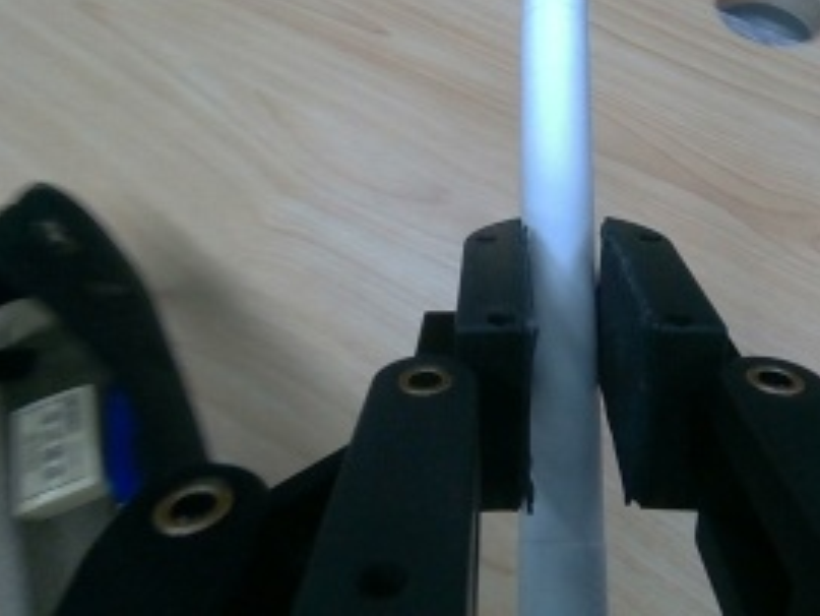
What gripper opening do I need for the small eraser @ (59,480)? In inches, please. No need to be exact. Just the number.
1
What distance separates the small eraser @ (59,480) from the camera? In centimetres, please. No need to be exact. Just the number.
19
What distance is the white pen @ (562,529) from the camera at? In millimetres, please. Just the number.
84
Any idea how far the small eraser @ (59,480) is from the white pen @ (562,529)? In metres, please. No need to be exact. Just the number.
0.17
